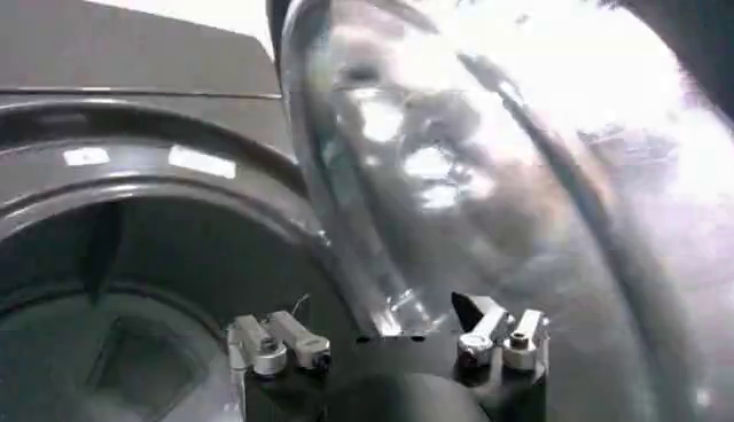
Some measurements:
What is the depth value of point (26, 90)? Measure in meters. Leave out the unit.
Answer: 0.336
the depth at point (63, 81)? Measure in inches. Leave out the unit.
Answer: 14.2
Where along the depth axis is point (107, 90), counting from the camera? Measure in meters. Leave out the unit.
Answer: 0.388
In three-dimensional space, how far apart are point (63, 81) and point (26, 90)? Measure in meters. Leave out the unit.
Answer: 0.032
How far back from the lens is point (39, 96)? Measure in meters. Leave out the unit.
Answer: 0.341
